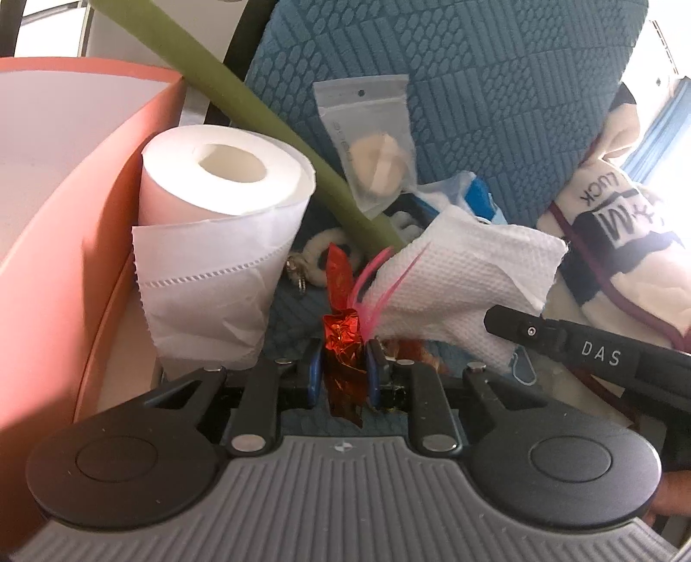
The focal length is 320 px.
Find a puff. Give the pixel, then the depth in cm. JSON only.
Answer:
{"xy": [370, 142], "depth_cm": 23.6}

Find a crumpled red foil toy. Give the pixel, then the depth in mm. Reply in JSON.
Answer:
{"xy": [343, 337], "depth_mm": 143}

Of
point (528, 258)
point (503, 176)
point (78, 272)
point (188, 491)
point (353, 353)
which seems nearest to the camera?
point (188, 491)

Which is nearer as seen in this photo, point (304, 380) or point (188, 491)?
point (188, 491)

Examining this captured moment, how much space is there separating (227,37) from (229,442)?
0.260m

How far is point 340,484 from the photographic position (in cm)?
5.0

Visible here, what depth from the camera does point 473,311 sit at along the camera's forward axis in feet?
0.627

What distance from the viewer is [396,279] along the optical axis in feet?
0.631

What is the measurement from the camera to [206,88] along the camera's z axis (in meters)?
0.178

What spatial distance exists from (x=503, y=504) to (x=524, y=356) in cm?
34.4

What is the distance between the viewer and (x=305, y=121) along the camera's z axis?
0.745 feet

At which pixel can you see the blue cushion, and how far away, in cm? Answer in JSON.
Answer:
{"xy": [497, 107], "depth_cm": 25.1}

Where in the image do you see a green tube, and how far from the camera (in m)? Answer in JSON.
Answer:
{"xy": [224, 90], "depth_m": 0.181}

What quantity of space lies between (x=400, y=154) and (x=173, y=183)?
0.181m

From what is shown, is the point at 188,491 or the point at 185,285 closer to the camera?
the point at 188,491

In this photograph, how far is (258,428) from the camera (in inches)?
2.60

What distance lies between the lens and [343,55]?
20.4 cm

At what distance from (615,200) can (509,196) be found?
5.12 inches

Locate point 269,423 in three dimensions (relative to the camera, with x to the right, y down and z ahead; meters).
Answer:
(-0.018, 0.034, 0.068)

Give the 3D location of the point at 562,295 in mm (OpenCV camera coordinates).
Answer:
(238, 23, 301)

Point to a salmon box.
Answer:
[64, 225]

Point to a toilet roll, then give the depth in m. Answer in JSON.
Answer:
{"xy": [220, 186], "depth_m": 0.137}

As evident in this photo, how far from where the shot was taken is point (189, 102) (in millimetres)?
196
